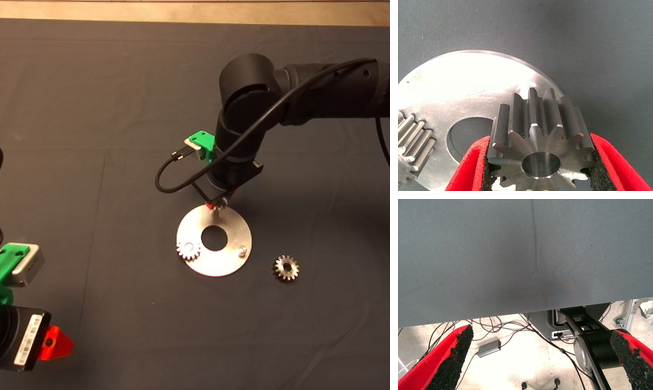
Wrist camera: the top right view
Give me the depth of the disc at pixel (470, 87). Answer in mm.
126mm.

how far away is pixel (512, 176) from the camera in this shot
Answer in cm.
The camera is 8.5cm from pixel (512, 176).

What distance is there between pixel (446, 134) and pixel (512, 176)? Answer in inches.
Somewhere around 3.0in.

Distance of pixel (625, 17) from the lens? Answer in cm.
It's roughly 11.5cm from the lens.

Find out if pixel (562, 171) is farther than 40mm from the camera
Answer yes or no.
yes

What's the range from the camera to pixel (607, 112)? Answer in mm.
Looks like 142mm.

